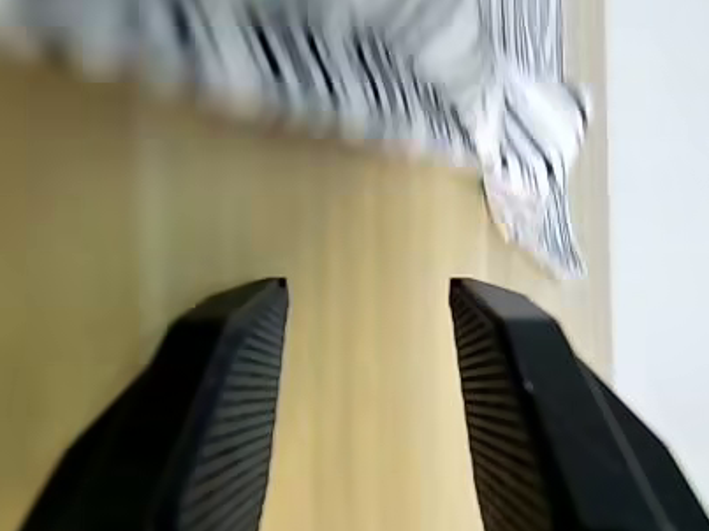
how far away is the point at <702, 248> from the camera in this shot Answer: 61.9 centimeters
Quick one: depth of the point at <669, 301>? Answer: 63.6 centimeters
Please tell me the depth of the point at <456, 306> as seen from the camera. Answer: 9.0 centimeters
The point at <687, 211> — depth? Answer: 61.6 centimeters
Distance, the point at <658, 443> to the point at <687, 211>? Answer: 64.6 centimeters
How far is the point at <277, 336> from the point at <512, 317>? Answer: 3.6 centimeters
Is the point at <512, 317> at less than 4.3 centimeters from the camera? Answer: no
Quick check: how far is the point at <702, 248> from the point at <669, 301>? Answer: 6.7 centimeters
